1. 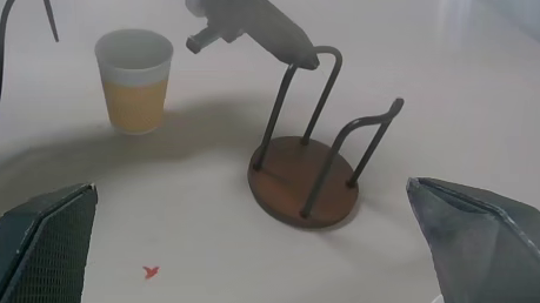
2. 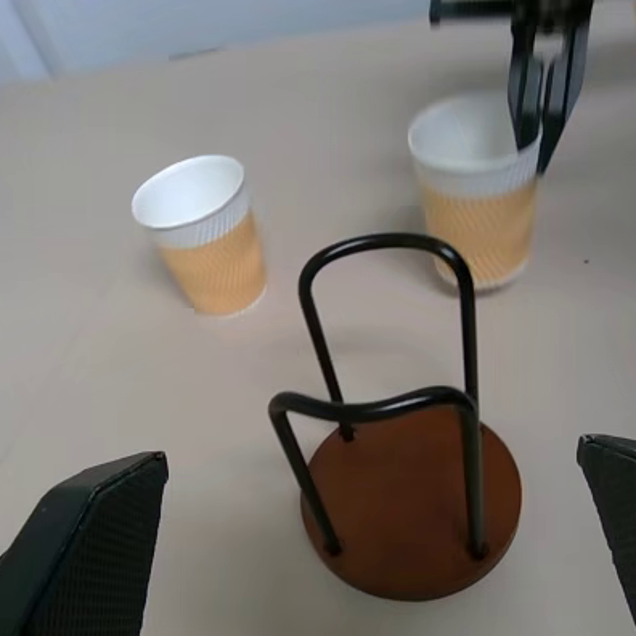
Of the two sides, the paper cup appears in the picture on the left.
